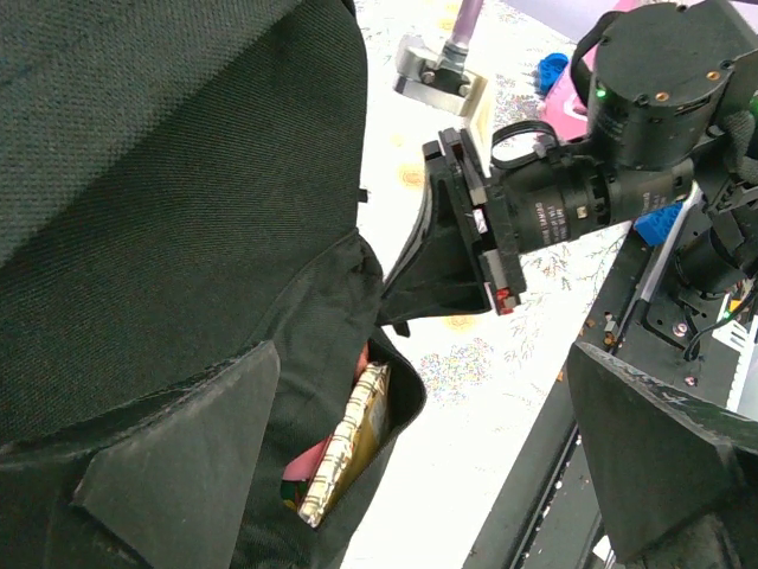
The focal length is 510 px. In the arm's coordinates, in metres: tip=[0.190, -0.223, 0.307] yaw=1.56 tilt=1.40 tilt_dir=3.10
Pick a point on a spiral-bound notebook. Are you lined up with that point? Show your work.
Spiral-bound notebook: pixel (355, 441)
Going straight down, the gripper lands at: (364, 472)
Offset right in the image ≈ -0.007 m
Offset up in the image ≈ 0.017 m
Image right, in the arm's axes = (cos(yaw), sin(yaw)) = (cos(1.56), sin(1.56)) = (0.011, 1.000)
Image up, in the arm's axes = (-sin(yaw), cos(yaw)) = (-1.000, 0.011)
Move = offset right × image right + offset up × image up = -0.007 × (0.011, 1.000) + 0.017 × (-1.000, 0.011) = (-0.017, -0.007) m
Target = tip + move = (0.190, -0.223) + (-0.017, -0.007) = (0.173, -0.230) m
Length of the move = √((-0.017)² + (-0.007)²) = 0.018 m
Lined up (within 0.02 m)? 0.018 < 0.02, so yes
